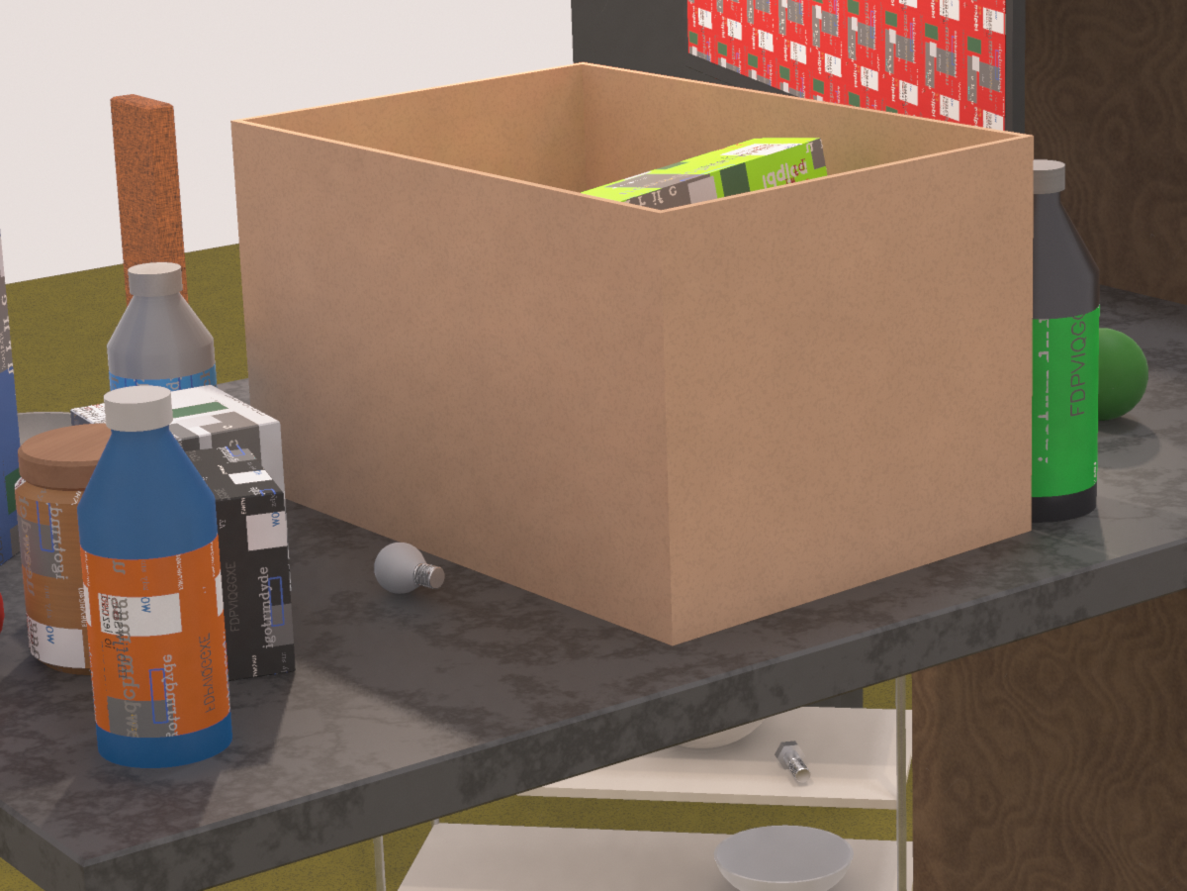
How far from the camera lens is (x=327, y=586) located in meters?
1.61

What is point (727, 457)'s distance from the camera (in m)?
1.50

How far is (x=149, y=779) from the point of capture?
135.9 cm

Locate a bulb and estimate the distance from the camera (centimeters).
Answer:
[406, 569], 157.7 centimeters

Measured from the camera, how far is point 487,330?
1.57 meters

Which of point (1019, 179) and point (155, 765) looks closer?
point (155, 765)

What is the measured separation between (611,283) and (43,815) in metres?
0.38

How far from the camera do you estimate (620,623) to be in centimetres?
153.2

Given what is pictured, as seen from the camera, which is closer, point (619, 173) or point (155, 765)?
point (155, 765)

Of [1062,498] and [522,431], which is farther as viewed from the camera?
[1062,498]

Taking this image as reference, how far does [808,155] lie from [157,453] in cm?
45.5

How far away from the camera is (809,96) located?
2057 millimetres

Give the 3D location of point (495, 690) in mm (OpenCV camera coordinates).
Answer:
(-47, 118, 1452)

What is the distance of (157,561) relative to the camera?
1345mm

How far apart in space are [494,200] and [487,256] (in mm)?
32

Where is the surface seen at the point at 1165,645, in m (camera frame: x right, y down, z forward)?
(0.422, 0.148, 2.218)

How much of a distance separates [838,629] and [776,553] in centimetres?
5.1

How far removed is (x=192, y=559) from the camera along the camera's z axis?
1354 millimetres
